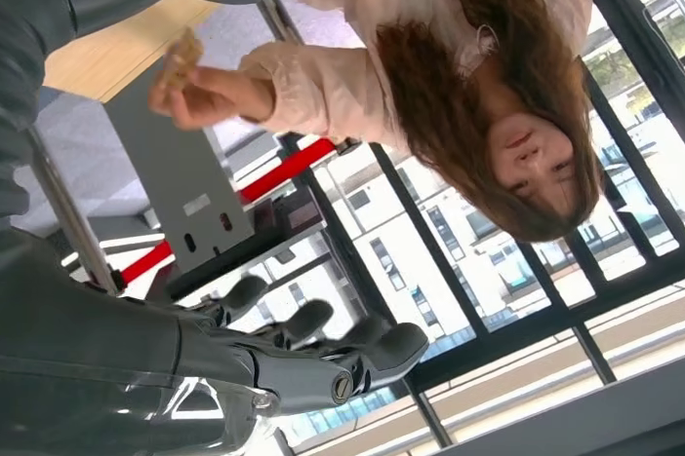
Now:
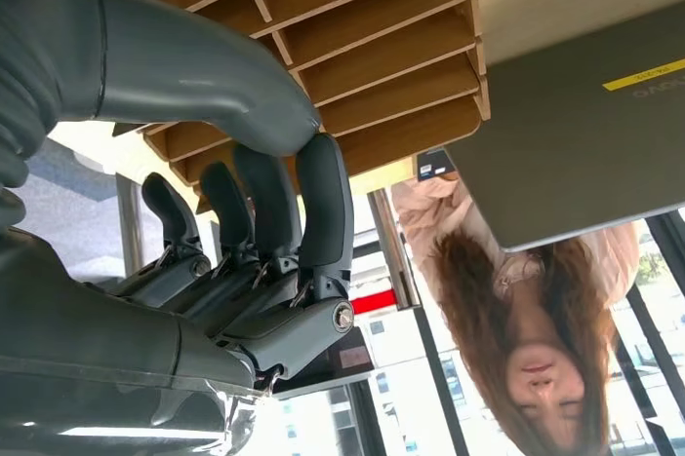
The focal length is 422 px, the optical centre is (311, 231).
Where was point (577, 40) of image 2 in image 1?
out of view
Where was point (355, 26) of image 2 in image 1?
out of view
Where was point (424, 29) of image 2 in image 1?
out of view
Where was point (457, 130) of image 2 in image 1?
out of view
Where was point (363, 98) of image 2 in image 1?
out of view
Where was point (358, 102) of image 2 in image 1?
out of view
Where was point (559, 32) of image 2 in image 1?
out of view
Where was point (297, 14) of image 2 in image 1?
out of view
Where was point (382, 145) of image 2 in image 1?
out of view
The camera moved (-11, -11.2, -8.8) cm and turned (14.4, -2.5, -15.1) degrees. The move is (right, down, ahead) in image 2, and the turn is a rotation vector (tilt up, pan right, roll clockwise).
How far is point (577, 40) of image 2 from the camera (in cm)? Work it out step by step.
In image 1: out of view, so can't triangulate
Depth by eye ≈ 43.1 cm
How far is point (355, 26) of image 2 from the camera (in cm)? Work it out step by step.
In image 1: out of view, so can't triangulate
Depth by eye ≈ 23.8 cm
